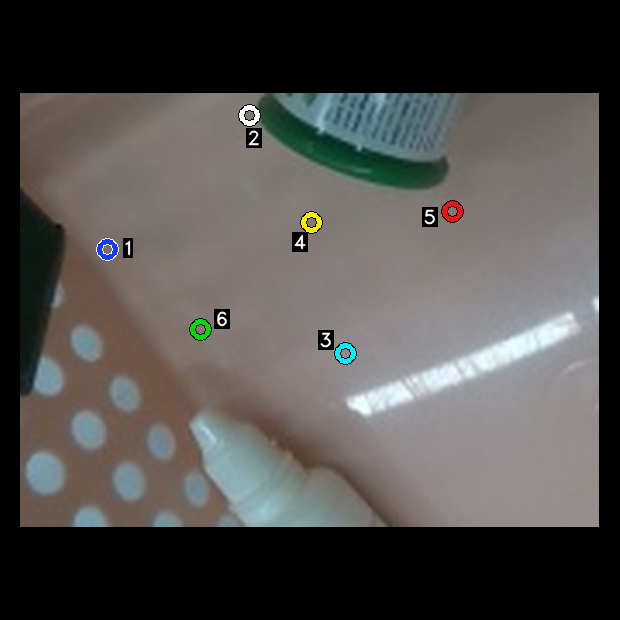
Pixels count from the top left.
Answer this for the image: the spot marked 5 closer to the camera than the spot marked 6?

yes

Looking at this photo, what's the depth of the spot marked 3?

Approximately 19.3cm.

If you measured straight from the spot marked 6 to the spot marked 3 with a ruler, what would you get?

Approximately 3.8cm.

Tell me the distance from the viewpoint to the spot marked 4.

That's 18.2cm.

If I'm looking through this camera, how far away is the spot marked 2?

Somewhere near 17.6cm.

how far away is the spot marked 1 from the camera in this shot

19.8cm from the camera.

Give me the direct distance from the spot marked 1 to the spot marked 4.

Roughly 5.3cm in a straight line.

